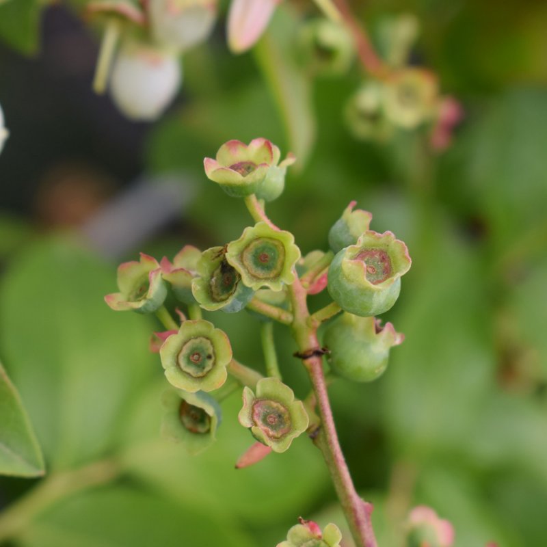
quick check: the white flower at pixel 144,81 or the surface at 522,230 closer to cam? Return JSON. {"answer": "white flower at pixel 144,81"}
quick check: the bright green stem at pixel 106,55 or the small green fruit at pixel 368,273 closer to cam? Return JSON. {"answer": "small green fruit"}
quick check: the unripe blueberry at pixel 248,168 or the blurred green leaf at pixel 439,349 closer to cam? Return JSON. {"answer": "unripe blueberry"}
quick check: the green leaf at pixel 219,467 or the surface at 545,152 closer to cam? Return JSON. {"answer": "green leaf at pixel 219,467"}
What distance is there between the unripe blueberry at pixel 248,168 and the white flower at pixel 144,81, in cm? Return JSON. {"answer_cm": 4.3}
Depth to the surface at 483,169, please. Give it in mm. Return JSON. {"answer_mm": 211}
